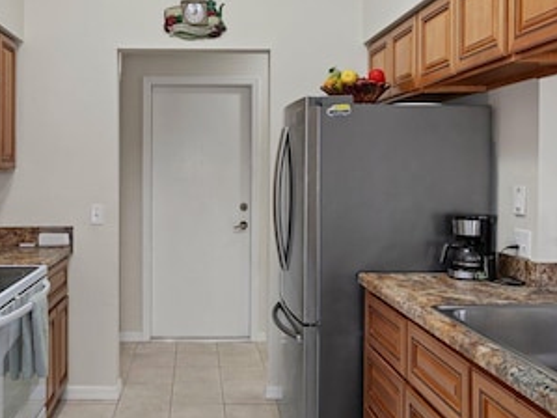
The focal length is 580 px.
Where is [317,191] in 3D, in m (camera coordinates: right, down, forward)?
(0.16, -0.08, 2.55)

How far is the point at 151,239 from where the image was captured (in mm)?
4477

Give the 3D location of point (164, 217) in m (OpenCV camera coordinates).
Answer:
(-0.91, 0.06, 4.49)

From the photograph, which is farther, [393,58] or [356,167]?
[393,58]

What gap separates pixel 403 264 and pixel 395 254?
2.1 inches

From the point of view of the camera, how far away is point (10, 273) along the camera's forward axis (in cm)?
248

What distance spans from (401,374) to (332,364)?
0.50m

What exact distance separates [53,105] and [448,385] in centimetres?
262

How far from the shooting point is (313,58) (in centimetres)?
350

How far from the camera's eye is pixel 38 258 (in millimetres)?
2873

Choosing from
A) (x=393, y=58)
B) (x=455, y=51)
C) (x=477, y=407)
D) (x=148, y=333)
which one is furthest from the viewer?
(x=148, y=333)

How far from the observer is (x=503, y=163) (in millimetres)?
2617

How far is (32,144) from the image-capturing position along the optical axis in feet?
10.8

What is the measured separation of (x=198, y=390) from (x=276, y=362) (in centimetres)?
53

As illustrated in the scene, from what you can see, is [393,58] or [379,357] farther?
[393,58]

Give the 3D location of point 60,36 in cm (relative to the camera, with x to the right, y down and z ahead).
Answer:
(-130, -103, 327)

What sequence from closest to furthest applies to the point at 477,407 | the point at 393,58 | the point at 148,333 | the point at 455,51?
the point at 477,407 < the point at 455,51 < the point at 393,58 < the point at 148,333

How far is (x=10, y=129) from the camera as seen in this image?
3.12m

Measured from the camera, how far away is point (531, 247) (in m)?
2.38

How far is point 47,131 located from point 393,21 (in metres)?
2.03

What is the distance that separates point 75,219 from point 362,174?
1.75 metres

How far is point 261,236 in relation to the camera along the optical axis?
452cm
